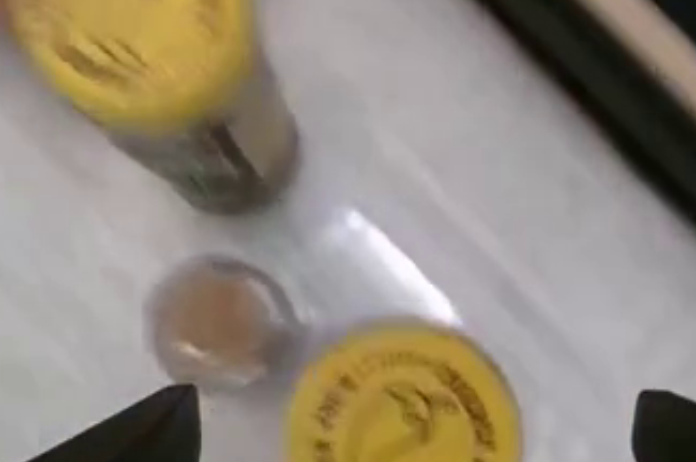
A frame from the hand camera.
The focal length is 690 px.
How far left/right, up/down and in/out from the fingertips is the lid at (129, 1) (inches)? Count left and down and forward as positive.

[2.3, -2.5, 2.2]

